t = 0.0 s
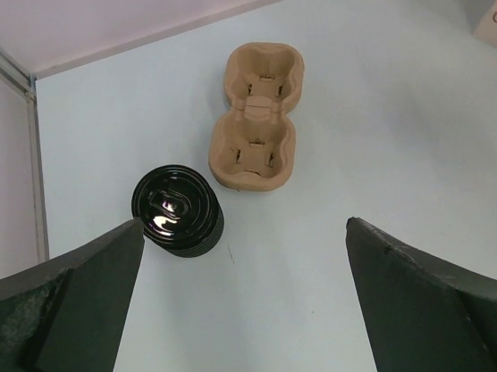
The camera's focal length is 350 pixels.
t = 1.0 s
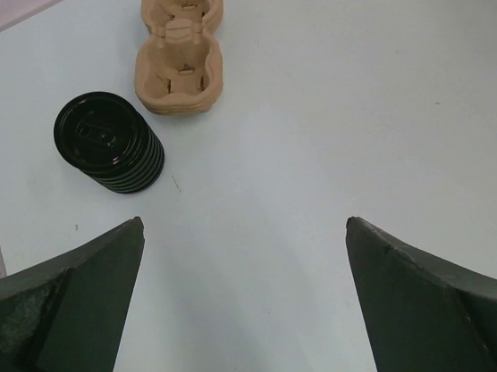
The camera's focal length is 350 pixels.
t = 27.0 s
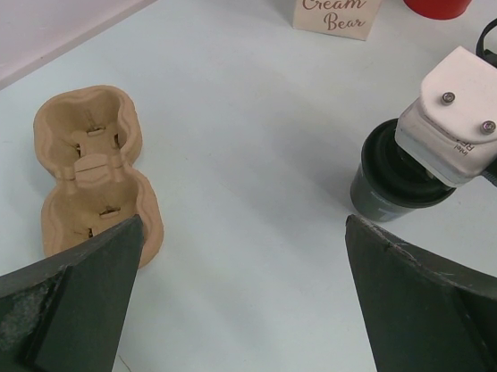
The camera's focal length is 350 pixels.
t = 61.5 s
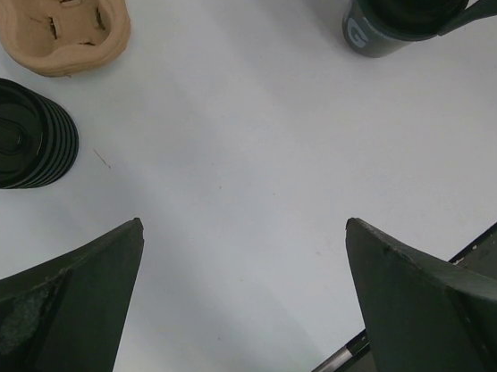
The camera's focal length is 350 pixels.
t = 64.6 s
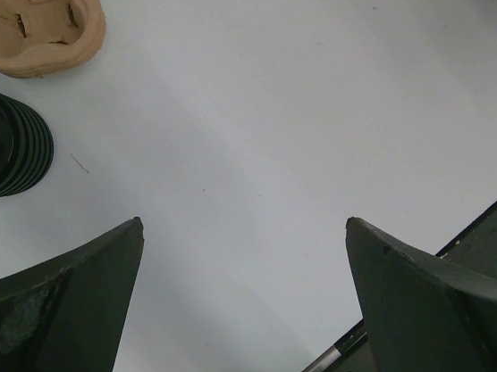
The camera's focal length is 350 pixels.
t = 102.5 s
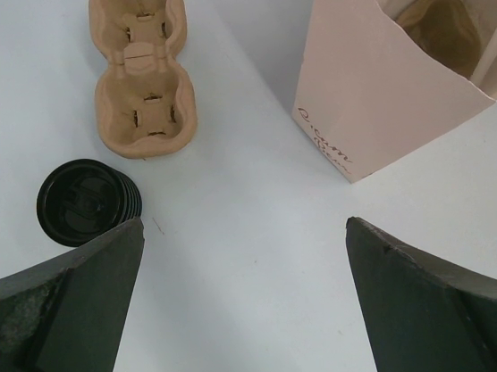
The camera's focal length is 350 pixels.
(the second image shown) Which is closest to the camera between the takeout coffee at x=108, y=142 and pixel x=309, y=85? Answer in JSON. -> {"result": "takeout coffee at x=108, y=142"}
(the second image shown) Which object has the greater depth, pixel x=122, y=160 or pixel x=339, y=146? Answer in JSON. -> {"result": "pixel x=339, y=146"}
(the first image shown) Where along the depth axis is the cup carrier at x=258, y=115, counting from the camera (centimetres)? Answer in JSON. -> {"result_cm": 44.8}
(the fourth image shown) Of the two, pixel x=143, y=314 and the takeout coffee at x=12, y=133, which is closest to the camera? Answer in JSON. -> {"result": "takeout coffee at x=12, y=133"}
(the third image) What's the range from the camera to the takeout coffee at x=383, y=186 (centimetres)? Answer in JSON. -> {"result_cm": 30.9}
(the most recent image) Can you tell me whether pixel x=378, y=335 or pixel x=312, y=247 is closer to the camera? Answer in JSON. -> {"result": "pixel x=378, y=335"}
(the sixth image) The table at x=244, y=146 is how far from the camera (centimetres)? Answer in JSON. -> {"result_cm": 42.5}
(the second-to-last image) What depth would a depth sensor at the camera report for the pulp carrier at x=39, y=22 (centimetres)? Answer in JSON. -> {"result_cm": 31.0}
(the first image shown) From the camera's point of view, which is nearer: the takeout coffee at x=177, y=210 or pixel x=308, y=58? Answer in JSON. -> {"result": "takeout coffee at x=177, y=210"}
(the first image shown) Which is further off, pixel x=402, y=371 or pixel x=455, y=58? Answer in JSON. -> {"result": "pixel x=455, y=58"}
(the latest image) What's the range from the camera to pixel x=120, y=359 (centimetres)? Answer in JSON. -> {"result_cm": 39.9}
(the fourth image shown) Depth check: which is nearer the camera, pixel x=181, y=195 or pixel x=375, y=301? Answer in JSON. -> {"result": "pixel x=375, y=301"}
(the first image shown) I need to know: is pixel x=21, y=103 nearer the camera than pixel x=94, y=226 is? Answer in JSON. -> {"result": false}
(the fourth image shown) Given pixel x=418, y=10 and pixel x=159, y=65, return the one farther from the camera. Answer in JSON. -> {"result": "pixel x=159, y=65"}
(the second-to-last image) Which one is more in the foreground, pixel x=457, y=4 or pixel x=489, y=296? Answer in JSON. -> {"result": "pixel x=489, y=296"}
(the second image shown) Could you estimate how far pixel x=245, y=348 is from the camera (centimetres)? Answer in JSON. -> {"result_cm": 37.4}
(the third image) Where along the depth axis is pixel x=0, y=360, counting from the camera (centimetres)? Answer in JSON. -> {"result_cm": 6.5}
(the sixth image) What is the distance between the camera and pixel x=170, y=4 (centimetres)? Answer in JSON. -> {"result_cm": 38.6}
